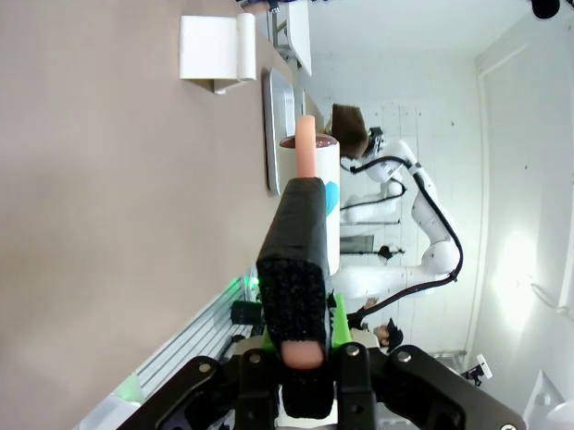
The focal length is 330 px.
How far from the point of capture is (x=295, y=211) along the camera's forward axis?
0.12 metres

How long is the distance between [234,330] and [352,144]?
675 mm

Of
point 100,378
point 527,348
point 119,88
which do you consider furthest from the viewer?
point 527,348

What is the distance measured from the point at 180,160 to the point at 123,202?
0.447 ft

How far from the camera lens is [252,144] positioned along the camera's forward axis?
2.522ft

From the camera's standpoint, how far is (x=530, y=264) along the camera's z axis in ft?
7.69

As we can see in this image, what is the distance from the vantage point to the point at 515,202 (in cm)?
267.7

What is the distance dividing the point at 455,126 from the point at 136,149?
3.86 metres

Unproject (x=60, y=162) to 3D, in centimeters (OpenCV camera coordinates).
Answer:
(-19.6, -4.8, 24.2)

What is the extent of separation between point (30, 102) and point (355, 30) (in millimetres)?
3504

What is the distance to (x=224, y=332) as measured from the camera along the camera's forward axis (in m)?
0.93

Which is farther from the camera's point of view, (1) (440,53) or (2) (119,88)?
(1) (440,53)

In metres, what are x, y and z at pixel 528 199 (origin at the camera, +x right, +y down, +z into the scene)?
(2.117, -0.165, 2.414)

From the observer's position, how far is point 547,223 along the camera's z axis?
2.08m

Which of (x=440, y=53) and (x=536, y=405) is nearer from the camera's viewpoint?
(x=536, y=405)

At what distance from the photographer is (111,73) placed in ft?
0.98

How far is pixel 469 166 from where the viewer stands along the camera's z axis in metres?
3.46

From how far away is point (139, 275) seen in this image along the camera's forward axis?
0.36m

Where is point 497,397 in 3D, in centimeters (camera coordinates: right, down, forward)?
(224.0, 191.6, 268.0)

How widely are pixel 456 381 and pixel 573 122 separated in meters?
2.54

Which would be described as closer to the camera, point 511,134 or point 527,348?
point 527,348

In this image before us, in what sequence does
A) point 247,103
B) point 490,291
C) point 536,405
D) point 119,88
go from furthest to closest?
point 490,291, point 536,405, point 247,103, point 119,88

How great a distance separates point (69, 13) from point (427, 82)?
393.9 cm
